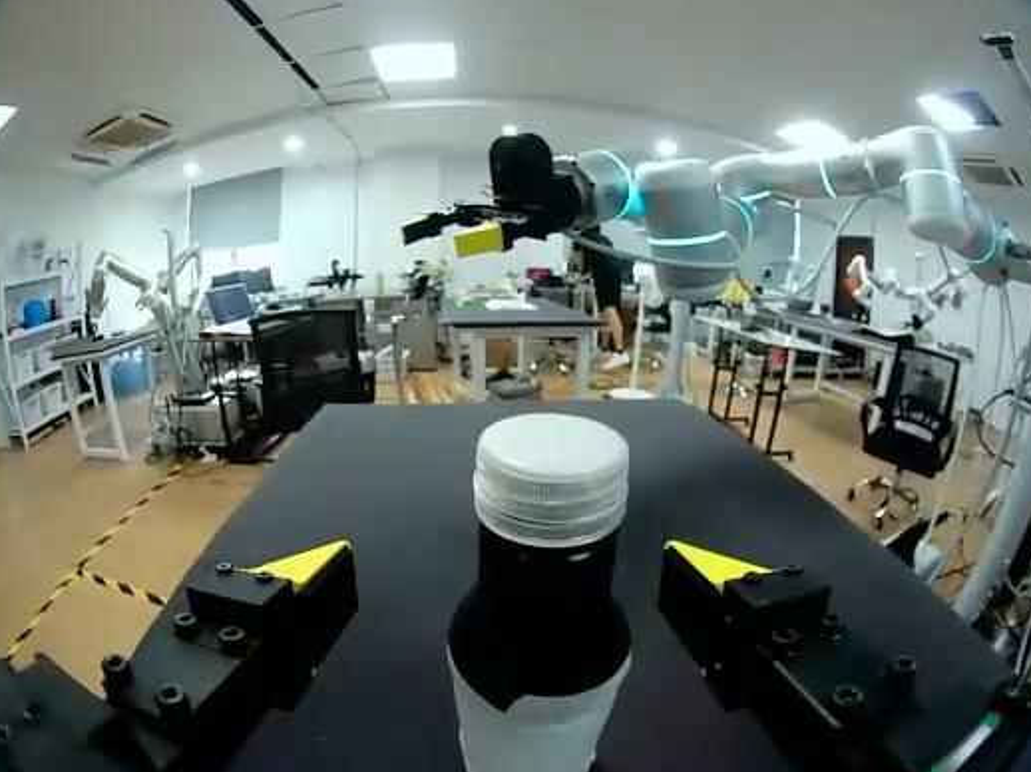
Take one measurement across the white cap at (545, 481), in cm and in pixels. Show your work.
Actual span ≈ 3.9 cm
Edges: (474, 481), (627, 481)
Apparent span = 627 - 474 = 153 px
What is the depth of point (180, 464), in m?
2.079
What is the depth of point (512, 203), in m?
0.404
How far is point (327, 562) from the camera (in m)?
0.093
